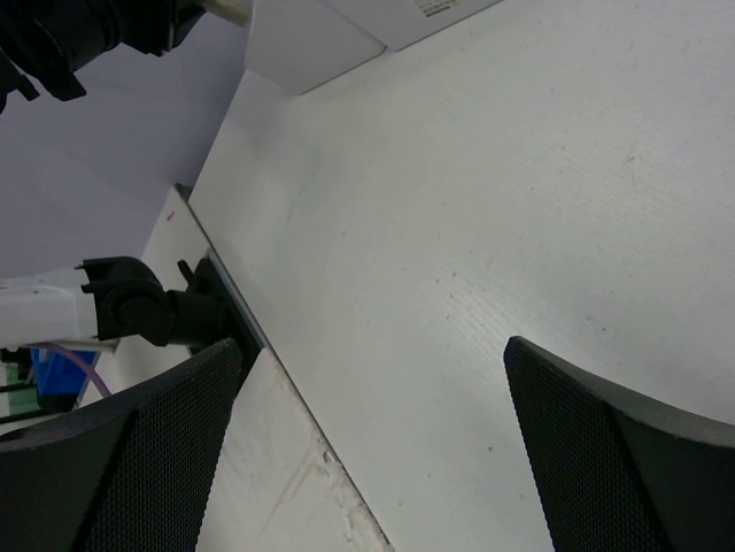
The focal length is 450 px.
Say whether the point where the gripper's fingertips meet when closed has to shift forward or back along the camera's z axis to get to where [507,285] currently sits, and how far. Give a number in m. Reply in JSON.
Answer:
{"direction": "forward", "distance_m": 0.154}

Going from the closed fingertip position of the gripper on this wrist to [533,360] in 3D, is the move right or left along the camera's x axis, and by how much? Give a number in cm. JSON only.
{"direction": "right", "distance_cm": 4.5}

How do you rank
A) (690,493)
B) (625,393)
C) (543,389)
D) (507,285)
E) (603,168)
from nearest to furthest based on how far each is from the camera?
(690,493) → (625,393) → (543,389) → (603,168) → (507,285)

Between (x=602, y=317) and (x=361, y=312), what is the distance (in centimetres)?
19.8

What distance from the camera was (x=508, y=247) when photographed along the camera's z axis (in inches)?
12.11

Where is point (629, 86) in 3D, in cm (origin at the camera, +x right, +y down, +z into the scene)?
(15.2, -11.8, 26.9)

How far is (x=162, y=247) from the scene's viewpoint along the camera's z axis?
71.3 centimetres

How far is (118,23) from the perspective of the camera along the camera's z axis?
373 millimetres

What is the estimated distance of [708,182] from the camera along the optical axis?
0.766 ft

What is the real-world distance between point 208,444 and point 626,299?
229mm

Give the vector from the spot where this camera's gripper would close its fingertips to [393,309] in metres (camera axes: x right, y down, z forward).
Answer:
(0.015, 0.004, 0.221)

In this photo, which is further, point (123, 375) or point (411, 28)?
point (123, 375)

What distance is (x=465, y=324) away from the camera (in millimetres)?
321

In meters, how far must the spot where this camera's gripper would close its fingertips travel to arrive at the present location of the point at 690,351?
0.179

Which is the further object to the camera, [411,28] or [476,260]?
[411,28]

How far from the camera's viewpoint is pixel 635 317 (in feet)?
0.810

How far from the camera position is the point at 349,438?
1.245ft

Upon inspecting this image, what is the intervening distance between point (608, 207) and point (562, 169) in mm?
41

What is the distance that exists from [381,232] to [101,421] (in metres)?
0.325

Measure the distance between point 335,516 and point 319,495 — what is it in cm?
2.5

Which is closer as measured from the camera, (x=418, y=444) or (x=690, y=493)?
(x=690, y=493)

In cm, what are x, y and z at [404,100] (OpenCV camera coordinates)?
(2.5, -16.3, 40.2)

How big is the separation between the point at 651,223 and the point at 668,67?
0.092m

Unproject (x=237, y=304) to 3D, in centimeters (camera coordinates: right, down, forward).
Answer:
(-16.3, 2.5, 52.9)

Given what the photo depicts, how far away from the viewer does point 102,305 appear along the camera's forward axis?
427 millimetres

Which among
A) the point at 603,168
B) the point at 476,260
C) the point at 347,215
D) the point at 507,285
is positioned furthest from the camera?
the point at 347,215

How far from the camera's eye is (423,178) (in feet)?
1.217
